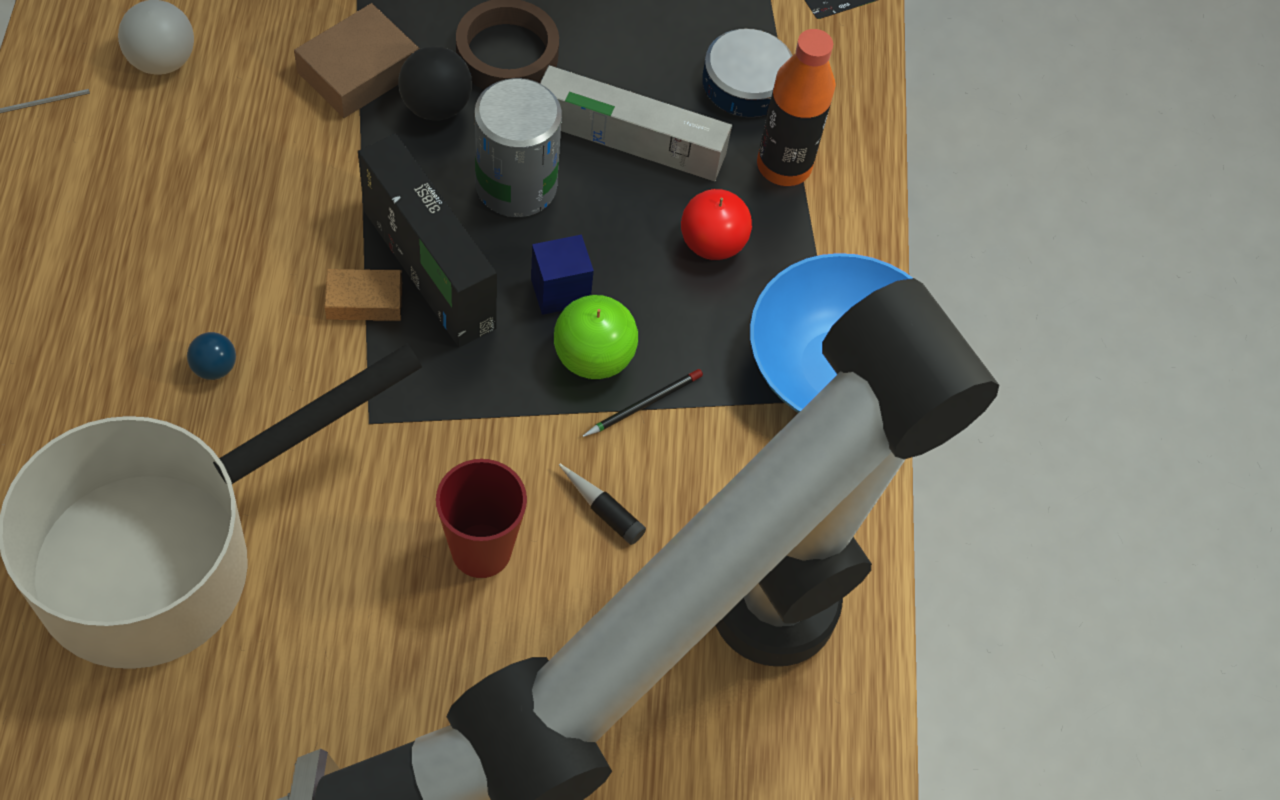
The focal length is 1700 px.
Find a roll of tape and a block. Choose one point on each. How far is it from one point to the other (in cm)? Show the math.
Roll of tape: at (513, 16), depth ≈ 162.2 cm
Block: at (560, 273), depth ≈ 143.3 cm
Offset across the image ≈ 26.5 cm
Depth offset = 162.2 − 143.3 = 18.9 cm
Distance = √(offset across the image² + depth offset²) = √(26.5² + 18.9²) = 32.5 cm
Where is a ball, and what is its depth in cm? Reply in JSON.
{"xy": [211, 355], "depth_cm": 138.8}
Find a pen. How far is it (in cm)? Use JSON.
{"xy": [645, 402], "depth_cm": 143.3}
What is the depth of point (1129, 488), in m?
2.127
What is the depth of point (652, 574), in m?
1.071
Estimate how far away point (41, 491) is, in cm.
130.0
